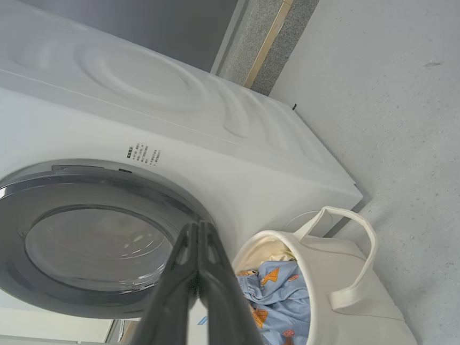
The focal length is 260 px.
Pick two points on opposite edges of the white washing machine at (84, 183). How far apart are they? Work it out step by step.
Actual span ≈ 67.5 cm
Edge pixels: (40, 308), (134, 44)
Span in pixels = √((134 − 40)² + (308 − 44)²) = 280 px
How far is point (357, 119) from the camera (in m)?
0.625
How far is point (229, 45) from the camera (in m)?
1.147
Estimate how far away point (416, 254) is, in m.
0.438
